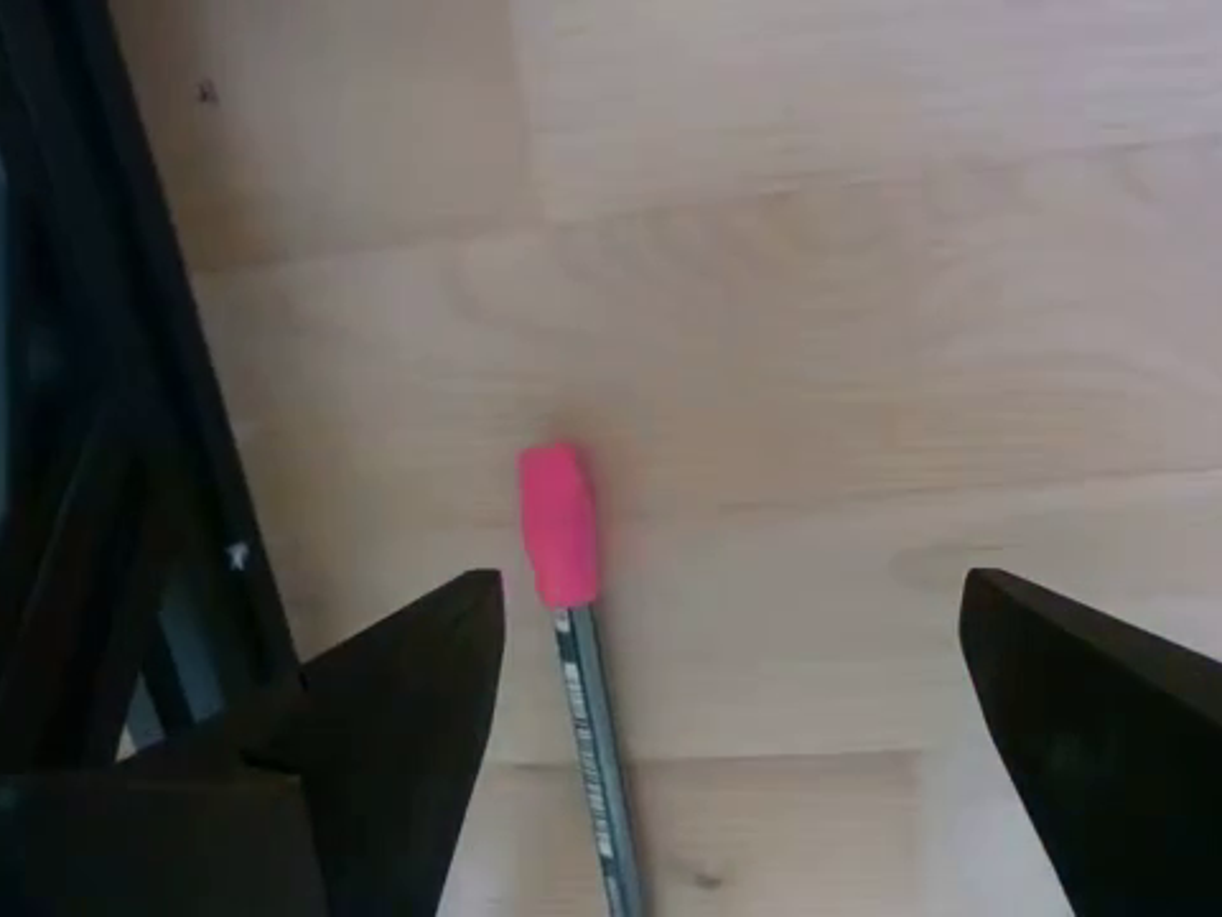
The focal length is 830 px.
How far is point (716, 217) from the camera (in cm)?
11.8
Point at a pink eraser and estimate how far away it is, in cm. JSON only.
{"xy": [553, 487], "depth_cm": 13.0}
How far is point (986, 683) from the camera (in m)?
0.092
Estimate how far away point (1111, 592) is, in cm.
12.8
